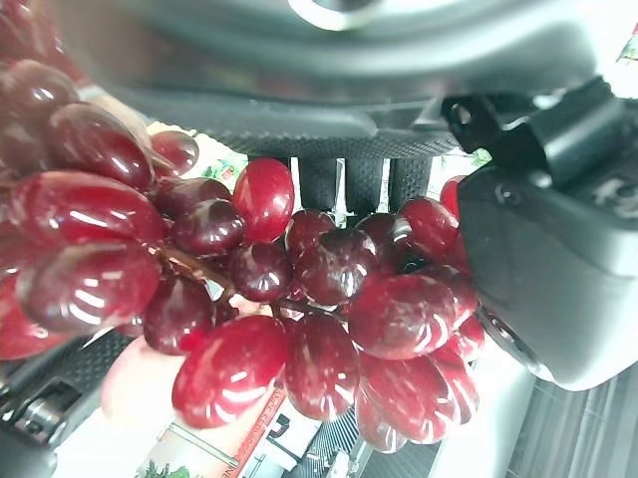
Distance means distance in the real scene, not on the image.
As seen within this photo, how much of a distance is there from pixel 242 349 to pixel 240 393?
0.011 m

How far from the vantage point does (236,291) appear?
89mm

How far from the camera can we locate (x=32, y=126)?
3.54 inches

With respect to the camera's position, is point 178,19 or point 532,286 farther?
point 532,286

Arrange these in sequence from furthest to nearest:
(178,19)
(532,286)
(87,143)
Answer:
(87,143) > (532,286) > (178,19)

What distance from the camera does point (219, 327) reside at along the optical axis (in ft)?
0.278

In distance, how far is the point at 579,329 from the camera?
6.2cm

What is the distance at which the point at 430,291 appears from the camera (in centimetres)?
8.0

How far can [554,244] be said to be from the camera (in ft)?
0.182

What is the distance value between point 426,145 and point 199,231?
0.065m

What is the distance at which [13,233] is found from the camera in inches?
3.07

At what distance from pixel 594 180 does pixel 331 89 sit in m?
0.046

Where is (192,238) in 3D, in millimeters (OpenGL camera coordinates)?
(-39, 3, -85)

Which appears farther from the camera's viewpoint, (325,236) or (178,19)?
(325,236)

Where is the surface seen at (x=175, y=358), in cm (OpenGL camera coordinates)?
(-5.0, -3.4, -9.6)

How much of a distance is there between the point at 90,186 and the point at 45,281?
0.026 meters

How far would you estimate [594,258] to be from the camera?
52mm

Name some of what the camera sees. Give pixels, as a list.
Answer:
- grapes (300, 310)
